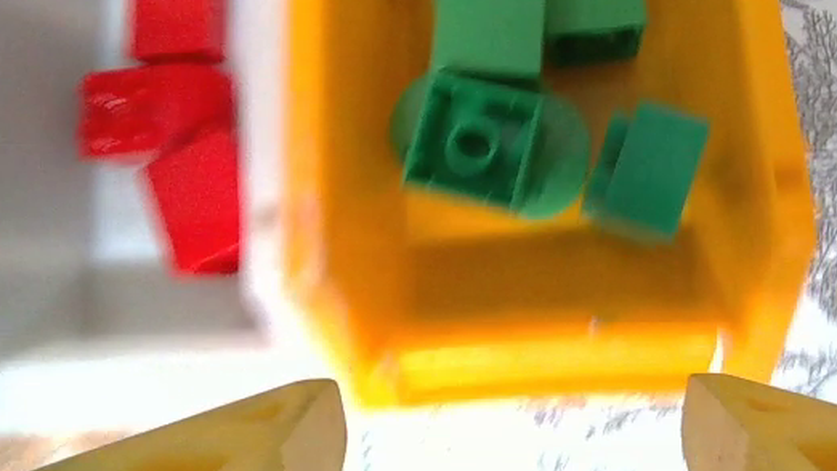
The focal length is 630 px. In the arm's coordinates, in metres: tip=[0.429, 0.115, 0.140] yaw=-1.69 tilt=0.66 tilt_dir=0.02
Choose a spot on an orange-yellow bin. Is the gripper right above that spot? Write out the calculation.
Orange-yellow bin: at (542, 369)
Going straight down, the gripper lands at: (542, 360)
Gap right in the image ≈ 0.000 m
Gap up in the image ≈ -0.003 m
Image right, in the arm's axes = (cos(yaw), sin(yaw)) = (cos(-1.69), sin(-1.69)) = (-0.119, -0.993)
Image up, in the arm's axes = (-sin(yaw), cos(yaw)) = (0.993, -0.119)
Move = gap right × image right + gap up × image up = 0.000 × (-0.119, -0.993) + (-0.003) × (0.993, -0.119) = (-0.003, 0.000) m
Target = tip + move = (0.429, 0.115) + (-0.003, 0.000) = (0.426, 0.115) m
Length of the move = √((-0.003)² + 0.000²) = 0.003 m
Lined up (within 0.02 m)? 0.003 < 0.02, so yes
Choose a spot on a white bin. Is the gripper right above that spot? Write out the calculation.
White bin: at (53, 249)
Going straight down, the gripper lands at: (542, 360)
Gap right in the image ≈ -0.168 m
Gap up in the image ≈ 0.035 m
Image right, in the arm's axes = (cos(yaw), sin(yaw)) = (cos(-1.69), sin(-1.69)) = (-0.119, -0.993)
Image up, in the arm's axes = (-sin(yaw), cos(yaw)) = (0.993, -0.119)
Move = gap right × image right + gap up × image up = -0.168 × (-0.119, -0.993) + 0.035 × (0.993, -0.119) = (0.055, 0.163) m
Target = tip + move = (0.429, 0.115) + (0.055, 0.163) = (0.484, 0.278) m
Length of the move = √(0.055² + 0.163²) = 0.172 m
Lined up (within 0.02 m)? 0.172 ≥ 0.02, so no
